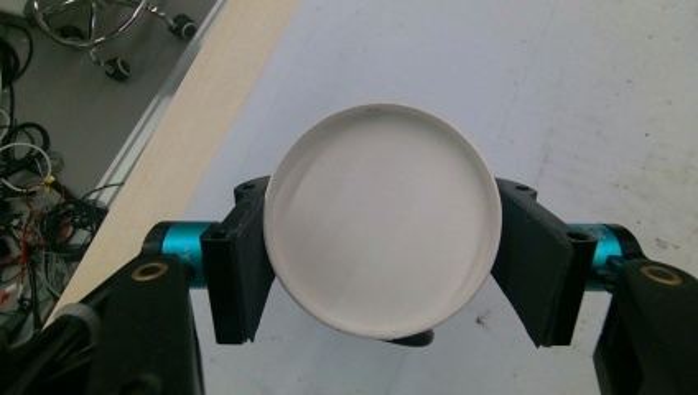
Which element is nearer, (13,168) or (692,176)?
(692,176)

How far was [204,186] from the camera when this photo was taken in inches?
11.62

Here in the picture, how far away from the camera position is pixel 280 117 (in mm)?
299

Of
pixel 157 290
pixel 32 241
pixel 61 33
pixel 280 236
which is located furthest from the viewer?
pixel 61 33

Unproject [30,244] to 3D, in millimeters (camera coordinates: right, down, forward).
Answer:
(-870, 129, 967)

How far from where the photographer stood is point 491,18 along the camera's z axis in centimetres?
29.8

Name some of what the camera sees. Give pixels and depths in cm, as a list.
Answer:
- white disc (382, 219): 9.1 cm

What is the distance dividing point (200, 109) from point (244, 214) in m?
0.28

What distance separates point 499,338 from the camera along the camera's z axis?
0.26m

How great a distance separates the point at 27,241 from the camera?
969 millimetres

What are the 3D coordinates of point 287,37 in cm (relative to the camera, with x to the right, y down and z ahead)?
(-5.4, -13.9, 31.0)

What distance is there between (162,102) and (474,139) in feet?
3.35

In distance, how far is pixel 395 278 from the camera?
89 mm

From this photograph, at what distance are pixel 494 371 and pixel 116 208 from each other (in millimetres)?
343

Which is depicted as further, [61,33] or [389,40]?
[61,33]

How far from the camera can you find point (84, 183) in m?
1.02

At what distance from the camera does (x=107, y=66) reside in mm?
1016

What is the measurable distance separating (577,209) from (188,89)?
348 millimetres
